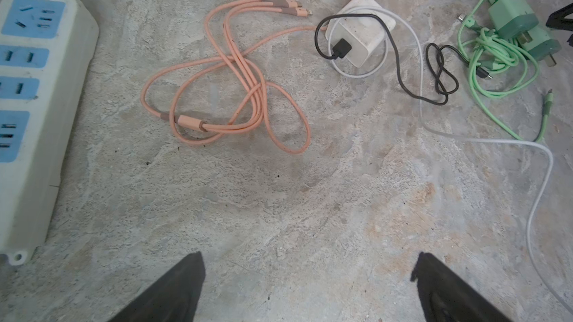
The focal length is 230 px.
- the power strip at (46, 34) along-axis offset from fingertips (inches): 5.2
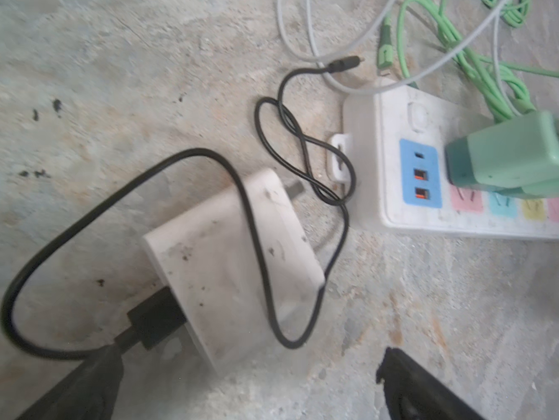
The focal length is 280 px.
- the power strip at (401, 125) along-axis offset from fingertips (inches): 3.7
